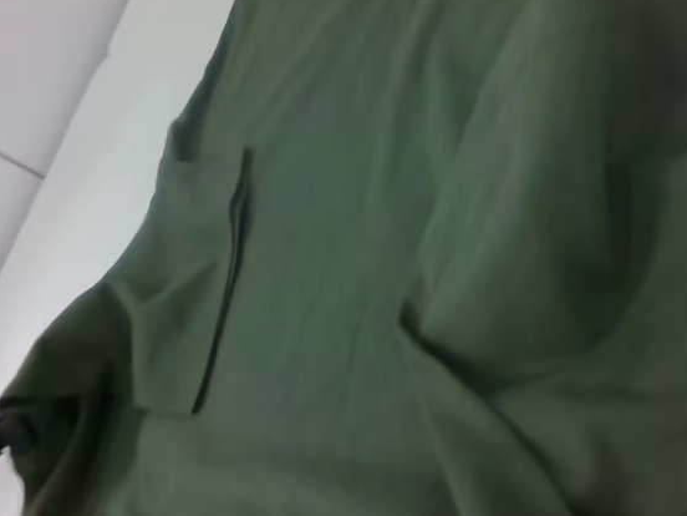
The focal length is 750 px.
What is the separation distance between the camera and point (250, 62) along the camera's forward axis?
555mm

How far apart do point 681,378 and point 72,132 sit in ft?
2.618

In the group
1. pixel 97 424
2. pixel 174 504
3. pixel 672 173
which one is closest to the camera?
pixel 672 173

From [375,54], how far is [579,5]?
136mm

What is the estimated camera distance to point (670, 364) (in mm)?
220

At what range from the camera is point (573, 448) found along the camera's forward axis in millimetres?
229

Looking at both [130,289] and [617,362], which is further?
[130,289]

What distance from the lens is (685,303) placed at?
0.736 feet

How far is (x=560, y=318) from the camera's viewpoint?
25.2 centimetres

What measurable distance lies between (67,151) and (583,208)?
0.718 m

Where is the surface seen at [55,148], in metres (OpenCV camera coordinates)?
(-0.344, -0.130, 0.911)

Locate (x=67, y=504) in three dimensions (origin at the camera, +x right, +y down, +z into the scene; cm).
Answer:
(-16.5, 14.7, 45.2)

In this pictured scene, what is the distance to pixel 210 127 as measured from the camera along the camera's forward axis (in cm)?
55.7

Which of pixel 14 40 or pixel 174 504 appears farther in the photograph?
pixel 14 40

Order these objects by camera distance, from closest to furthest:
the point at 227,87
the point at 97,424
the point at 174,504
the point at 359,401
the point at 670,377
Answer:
the point at 670,377, the point at 359,401, the point at 174,504, the point at 97,424, the point at 227,87

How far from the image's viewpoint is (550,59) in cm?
31.6

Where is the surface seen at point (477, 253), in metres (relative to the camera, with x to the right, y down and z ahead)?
(0.052, -0.002, 0.294)

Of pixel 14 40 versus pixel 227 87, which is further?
pixel 14 40

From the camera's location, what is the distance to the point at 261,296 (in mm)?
406

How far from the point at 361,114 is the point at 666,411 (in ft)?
0.799

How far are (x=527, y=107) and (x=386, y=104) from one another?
100mm

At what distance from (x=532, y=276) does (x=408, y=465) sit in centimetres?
8.2

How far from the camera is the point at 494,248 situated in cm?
28.8
